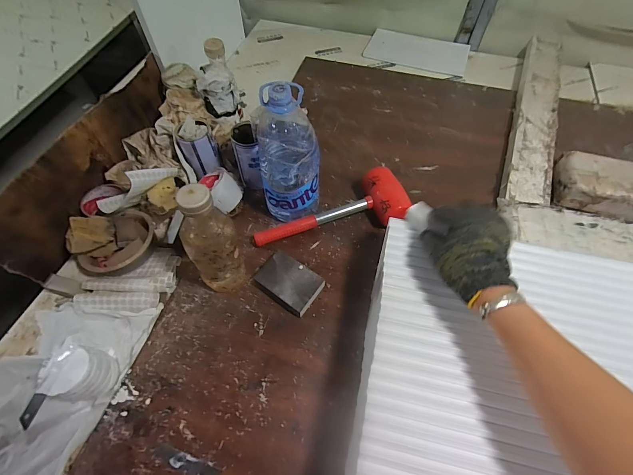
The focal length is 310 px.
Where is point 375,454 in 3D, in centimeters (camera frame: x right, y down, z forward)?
(6.2, 22.5, 32.7)

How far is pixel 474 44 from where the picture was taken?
96.9 cm

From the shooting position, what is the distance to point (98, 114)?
0.62 m

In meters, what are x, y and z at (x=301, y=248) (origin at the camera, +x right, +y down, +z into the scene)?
(-0.027, 0.020, 0.587)

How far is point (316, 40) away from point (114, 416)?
1104mm

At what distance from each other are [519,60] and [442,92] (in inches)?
12.67

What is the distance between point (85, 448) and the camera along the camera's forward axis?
43.9 cm

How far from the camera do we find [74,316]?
52.9cm

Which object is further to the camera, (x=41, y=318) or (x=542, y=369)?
(x=41, y=318)

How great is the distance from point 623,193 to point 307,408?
665mm

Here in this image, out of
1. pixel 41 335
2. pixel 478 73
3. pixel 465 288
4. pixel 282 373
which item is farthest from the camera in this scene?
pixel 478 73

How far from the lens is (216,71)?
24.42 inches

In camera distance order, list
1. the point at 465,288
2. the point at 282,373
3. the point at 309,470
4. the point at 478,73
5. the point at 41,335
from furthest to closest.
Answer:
the point at 478,73 > the point at 41,335 > the point at 282,373 > the point at 309,470 > the point at 465,288

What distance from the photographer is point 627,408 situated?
24.8cm

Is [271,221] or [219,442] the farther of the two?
[271,221]

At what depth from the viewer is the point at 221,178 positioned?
1.931 feet

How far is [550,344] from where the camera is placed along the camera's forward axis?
11.64 inches

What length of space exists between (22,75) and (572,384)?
1.47 meters

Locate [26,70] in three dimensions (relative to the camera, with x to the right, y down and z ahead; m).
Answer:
(-0.902, -0.517, 0.978)

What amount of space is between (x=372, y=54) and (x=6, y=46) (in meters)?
1.24

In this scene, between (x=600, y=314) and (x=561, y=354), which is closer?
(x=561, y=354)

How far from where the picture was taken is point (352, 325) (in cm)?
50.9

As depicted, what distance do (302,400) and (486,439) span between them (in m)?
0.24
